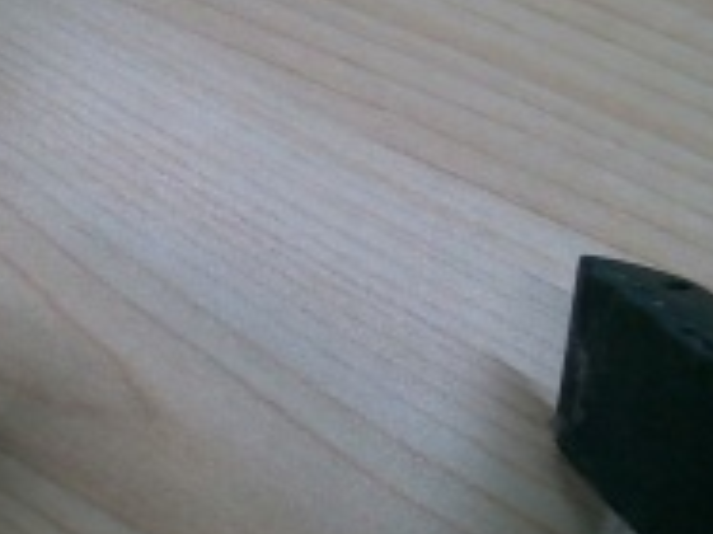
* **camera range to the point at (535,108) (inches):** 6.6
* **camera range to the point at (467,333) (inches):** 5.7
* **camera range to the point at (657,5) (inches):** 7.3
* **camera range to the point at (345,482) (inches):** 5.2
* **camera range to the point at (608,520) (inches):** 5.3
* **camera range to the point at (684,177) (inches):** 6.5
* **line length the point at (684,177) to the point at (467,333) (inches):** 2.1
